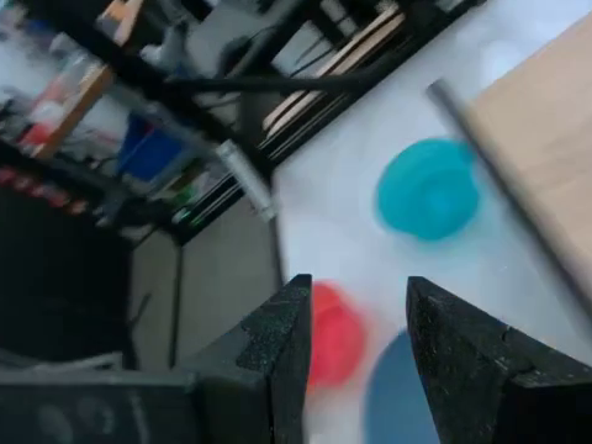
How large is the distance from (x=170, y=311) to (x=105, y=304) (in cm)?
55.5

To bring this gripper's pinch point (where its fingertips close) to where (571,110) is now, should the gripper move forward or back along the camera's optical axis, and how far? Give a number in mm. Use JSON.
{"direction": "forward", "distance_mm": 122}

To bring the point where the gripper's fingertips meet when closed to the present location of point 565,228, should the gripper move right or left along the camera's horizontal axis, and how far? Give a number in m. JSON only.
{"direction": "right", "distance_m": 0.128}

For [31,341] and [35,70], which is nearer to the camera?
[31,341]

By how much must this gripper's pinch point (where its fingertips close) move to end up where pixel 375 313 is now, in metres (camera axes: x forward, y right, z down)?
(0.350, 0.075, 0.087)

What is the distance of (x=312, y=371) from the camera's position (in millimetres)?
457

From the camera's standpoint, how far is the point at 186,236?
896 mm

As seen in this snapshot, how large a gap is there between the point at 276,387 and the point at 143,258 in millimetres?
3400

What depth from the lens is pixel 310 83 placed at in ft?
2.16

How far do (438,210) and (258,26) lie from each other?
80.1 centimetres

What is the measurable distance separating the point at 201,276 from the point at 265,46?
68.85 inches

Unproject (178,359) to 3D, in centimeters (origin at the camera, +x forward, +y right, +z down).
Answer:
(227.3, -65.6, 77.3)

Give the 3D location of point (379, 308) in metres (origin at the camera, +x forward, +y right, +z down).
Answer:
(0.459, 0.098, 0.102)

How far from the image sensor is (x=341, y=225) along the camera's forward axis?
1.881 feet

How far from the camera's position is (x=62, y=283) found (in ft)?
8.80

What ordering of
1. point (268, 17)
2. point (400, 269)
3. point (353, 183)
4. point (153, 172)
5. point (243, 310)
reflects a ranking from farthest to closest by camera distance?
1. point (153, 172)
2. point (243, 310)
3. point (268, 17)
4. point (353, 183)
5. point (400, 269)

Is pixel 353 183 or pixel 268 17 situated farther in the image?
pixel 268 17

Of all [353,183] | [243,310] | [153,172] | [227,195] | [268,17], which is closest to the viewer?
[353,183]

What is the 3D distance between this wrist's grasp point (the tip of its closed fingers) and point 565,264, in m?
0.15

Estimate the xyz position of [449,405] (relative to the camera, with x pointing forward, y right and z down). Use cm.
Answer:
(7.6, 3.0, 3.6)

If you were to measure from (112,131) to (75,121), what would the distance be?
1184 mm

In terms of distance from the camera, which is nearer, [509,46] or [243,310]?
[509,46]

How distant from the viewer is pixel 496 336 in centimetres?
6.8

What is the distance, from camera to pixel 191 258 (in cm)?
267.5

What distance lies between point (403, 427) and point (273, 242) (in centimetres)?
41.9

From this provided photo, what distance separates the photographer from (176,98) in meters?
0.66

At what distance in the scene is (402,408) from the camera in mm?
298
